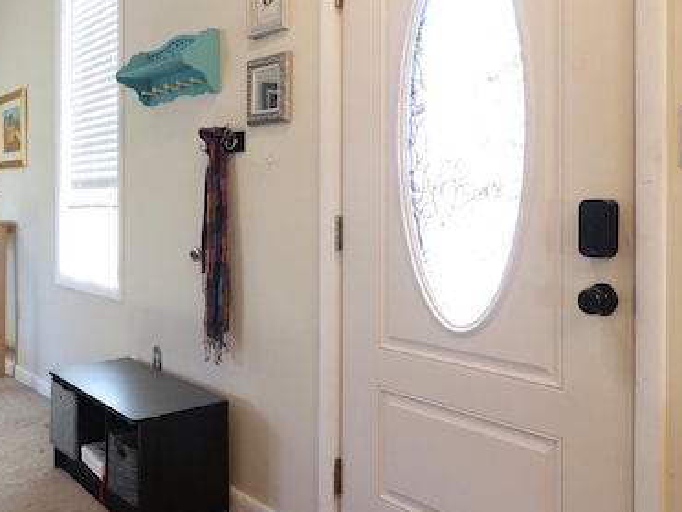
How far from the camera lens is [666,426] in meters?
1.35

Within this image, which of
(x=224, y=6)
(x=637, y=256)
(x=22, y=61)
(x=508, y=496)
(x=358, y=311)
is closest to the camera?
(x=637, y=256)

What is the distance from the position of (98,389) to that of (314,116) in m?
1.38

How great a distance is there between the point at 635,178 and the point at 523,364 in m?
0.51

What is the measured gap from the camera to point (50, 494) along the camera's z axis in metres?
2.64

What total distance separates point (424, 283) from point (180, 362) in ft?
4.53

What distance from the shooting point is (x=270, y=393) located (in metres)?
2.34

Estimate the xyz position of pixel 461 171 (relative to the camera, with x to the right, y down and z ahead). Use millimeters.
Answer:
(313, -222, 1721)

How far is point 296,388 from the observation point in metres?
2.23

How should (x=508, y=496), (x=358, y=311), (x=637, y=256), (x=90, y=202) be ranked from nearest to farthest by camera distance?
(x=637, y=256), (x=508, y=496), (x=358, y=311), (x=90, y=202)

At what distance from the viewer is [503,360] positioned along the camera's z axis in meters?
1.63

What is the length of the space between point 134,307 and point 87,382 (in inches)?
20.0

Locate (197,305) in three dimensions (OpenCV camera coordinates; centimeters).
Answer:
(-59, 20, 269)

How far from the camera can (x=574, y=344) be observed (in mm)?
1487

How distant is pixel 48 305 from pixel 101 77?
4.72 feet

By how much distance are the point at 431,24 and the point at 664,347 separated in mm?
989

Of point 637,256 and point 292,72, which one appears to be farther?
point 292,72

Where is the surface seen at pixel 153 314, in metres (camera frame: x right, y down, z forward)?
(-0.85, 0.26, 2.97)

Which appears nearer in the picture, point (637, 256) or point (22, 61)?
point (637, 256)

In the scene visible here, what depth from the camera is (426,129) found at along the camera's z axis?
1.78 m

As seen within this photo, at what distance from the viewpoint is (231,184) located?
2470mm

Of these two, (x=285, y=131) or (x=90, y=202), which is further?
(x=90, y=202)

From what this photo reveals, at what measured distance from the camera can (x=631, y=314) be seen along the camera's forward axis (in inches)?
54.7
